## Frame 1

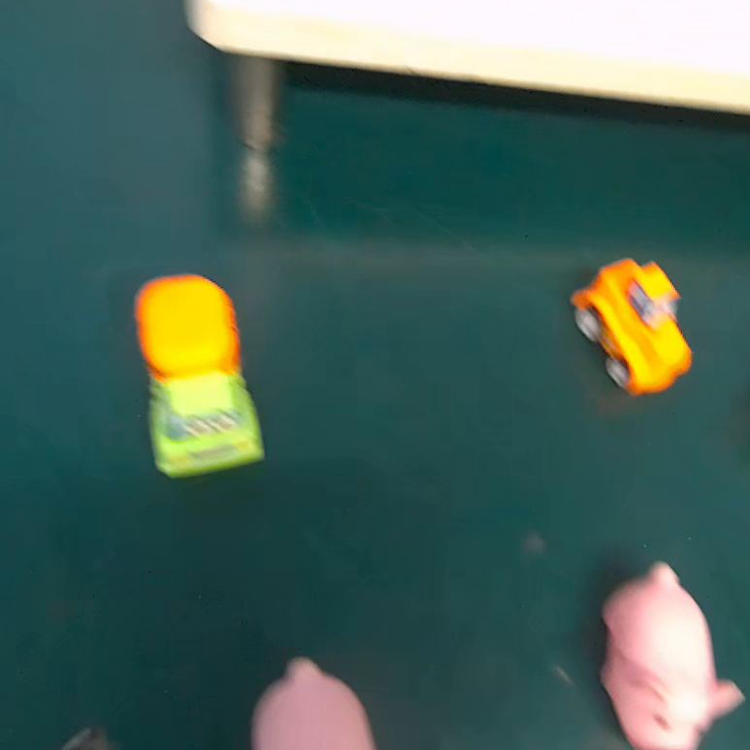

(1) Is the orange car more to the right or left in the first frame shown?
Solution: right
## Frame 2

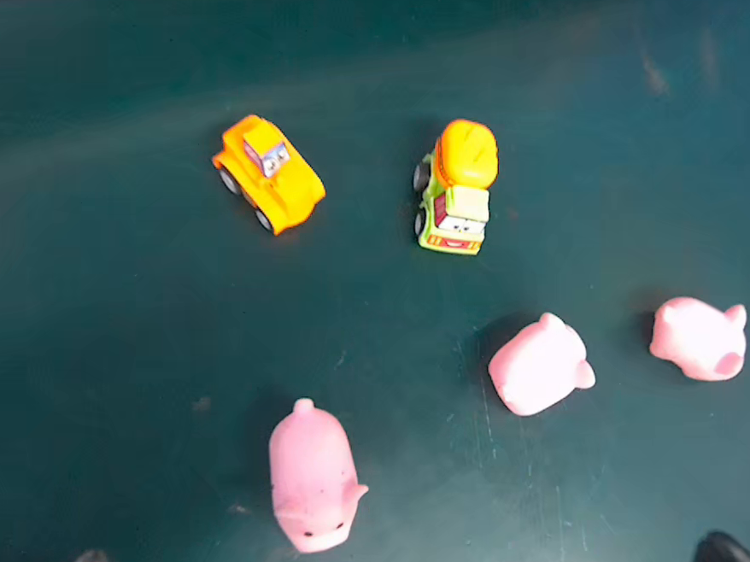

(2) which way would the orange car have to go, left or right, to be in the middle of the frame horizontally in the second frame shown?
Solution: right
